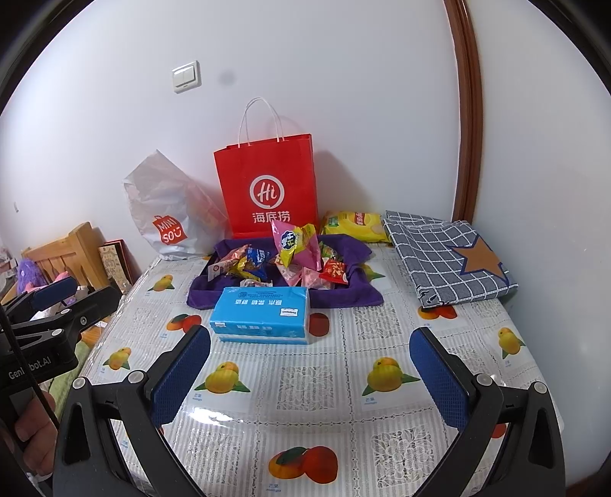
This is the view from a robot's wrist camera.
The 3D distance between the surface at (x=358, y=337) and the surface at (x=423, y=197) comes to 50.4 centimetres.
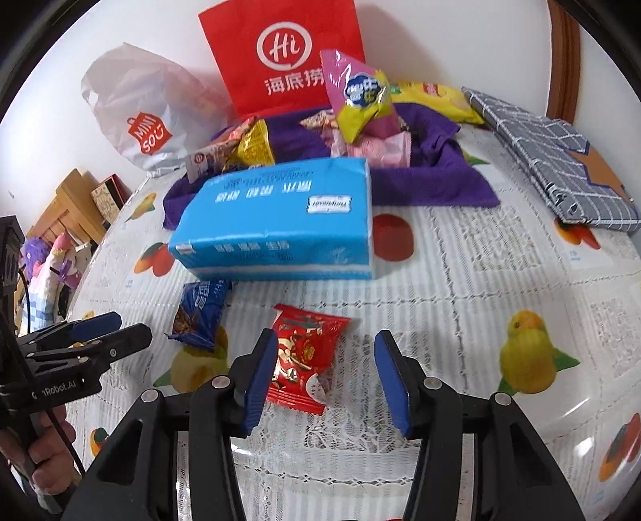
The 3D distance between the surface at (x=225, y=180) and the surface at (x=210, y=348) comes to 13.9 centimetres.
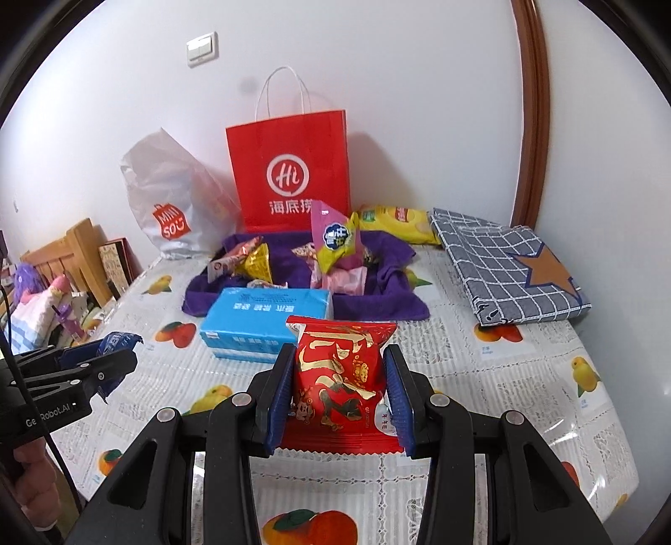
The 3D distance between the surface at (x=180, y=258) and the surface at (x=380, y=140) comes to 54.9 centimetres.
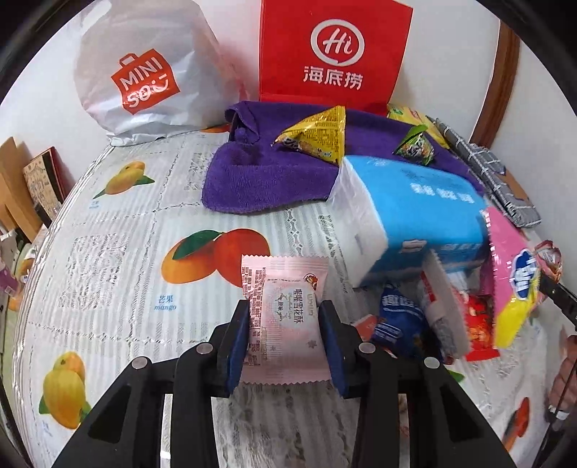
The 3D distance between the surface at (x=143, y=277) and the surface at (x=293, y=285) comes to 11.2 centimetres.
